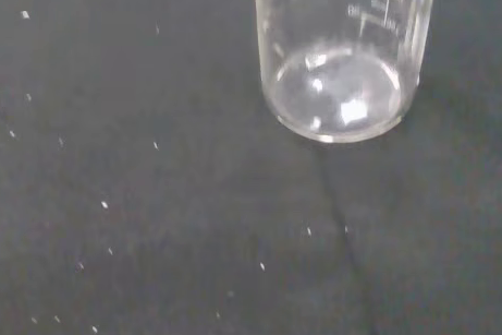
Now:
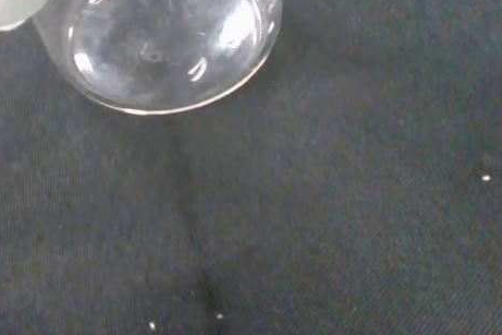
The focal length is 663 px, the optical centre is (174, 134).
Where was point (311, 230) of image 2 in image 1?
[399, 190]
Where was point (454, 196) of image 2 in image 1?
[486, 174]
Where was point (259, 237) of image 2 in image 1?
[368, 192]
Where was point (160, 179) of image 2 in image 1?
[308, 158]
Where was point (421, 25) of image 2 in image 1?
[474, 72]
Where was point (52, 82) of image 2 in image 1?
[238, 99]
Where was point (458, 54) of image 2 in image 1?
[497, 90]
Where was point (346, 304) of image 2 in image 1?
[419, 229]
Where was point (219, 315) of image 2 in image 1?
[345, 231]
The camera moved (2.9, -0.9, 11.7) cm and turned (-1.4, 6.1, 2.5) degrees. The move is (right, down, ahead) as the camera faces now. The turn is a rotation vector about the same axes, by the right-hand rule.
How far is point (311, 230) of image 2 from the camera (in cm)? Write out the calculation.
Match in image 1: (399, 190)
Lens distortion: small
Corrected for the turn = (399, 190) rotated by (1.4, -6.1, -2.5) degrees = (324, 164)
Shift in y = 164 − 230 = -66 px
Pixels from centre = 164 − 134 = 30 px
Depth = (focal length × move down − pixels from centre × move ahead) ÷ shift = (663 × (-0.9) − 30 × 11.7) ÷ (-66) = (-596.7 − 351) ÷ (-66) = -947.7 ÷ (-66) = 14.4 cm
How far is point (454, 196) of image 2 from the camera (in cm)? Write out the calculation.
Match in image 1: (486, 174)
Lens distortion: small
Corrected for the turn = (486, 174) rotated by (1.4, -6.1, -2.5) degrees = (404, 145)
Shift in y = 145 − 196 = -51 px
Pixels from centre = 145 − 134 = 11 px
Depth = (focal length × move down − pixels from centre × move ahead) ÷ shift = (663 × (-0.9) − 11 × 11.7) ÷ (-51) = (-596.7 − 128.7) ÷ (-51) = -725.4 ÷ (-51) = 14.2 cm
